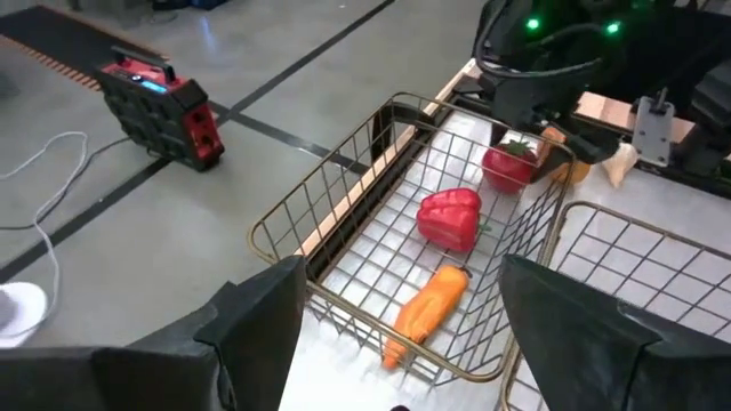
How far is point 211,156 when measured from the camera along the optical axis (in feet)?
5.595

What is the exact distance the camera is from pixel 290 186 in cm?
166.8

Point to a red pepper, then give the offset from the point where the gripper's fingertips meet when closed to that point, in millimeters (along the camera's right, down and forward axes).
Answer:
(449, 217), offset (80, -10, 307)

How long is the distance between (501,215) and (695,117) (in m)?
0.306

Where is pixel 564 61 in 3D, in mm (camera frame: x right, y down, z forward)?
(205, -156, 384)

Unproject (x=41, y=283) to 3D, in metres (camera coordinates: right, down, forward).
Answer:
(-1.187, 0.269, 1.326)

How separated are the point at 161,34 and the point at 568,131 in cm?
300.7

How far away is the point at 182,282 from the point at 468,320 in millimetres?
1250

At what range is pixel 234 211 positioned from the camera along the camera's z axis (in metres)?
1.566

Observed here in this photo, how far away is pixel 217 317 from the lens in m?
0.068

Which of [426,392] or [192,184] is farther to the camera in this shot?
[192,184]

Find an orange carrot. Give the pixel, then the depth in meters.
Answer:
(425, 311), 0.355 meters

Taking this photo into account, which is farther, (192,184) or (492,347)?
(192,184)

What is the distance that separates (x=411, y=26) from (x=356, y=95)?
3.341 ft

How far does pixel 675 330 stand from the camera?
0.204ft

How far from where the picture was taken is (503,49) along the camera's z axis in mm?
382

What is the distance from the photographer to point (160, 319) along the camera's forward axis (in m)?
1.256

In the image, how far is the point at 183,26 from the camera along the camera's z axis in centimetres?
269.4

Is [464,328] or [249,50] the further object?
[249,50]
